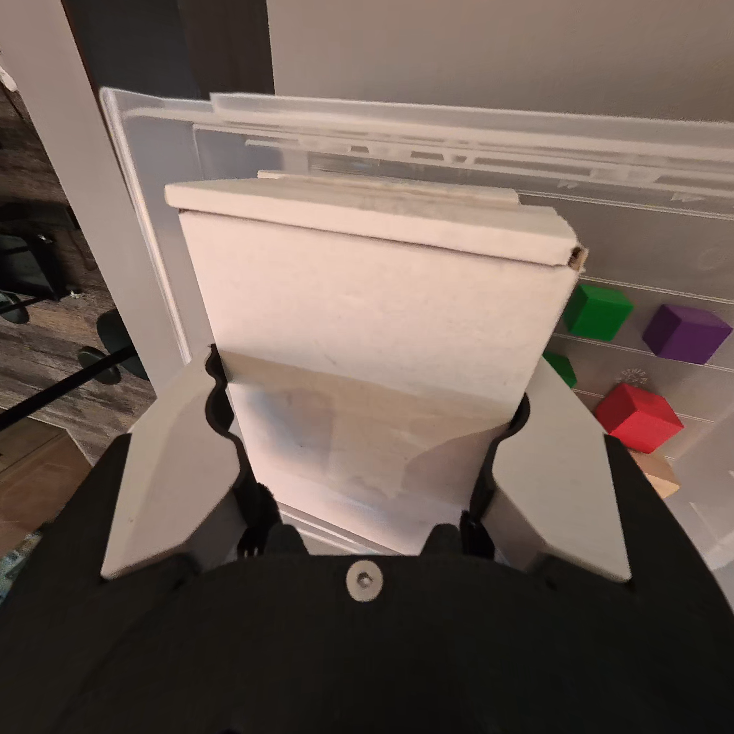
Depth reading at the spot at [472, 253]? approx. 69 millimetres
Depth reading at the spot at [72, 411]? approx. 2169 millimetres
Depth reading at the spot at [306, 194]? approx. 84 millimetres
